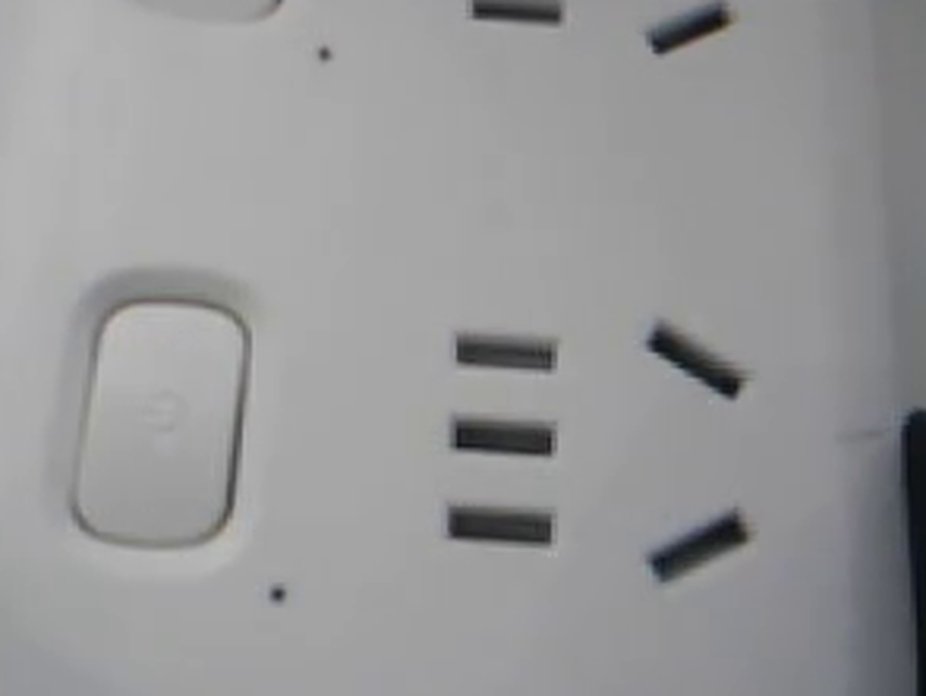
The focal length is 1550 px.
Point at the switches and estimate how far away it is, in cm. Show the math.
Pixel: (168, 420)
Edges: (146, 545), (174, 301)
Apparent size = sqrt((174 - 146)^2 + (545 - 301)^2) = 246 px
True size: about 1.7 cm
Depth = focal length * true size / apparent size = 1550 * 1.7 / 246 = 10.7 cm
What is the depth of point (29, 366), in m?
0.108
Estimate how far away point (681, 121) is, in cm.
11.7
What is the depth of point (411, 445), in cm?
10.6
